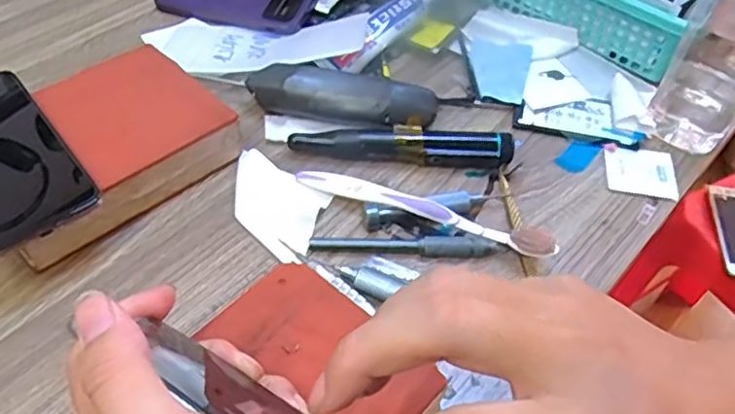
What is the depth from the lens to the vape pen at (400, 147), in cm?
47.7
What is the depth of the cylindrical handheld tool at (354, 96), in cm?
50.2
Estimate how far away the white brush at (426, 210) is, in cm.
43.7
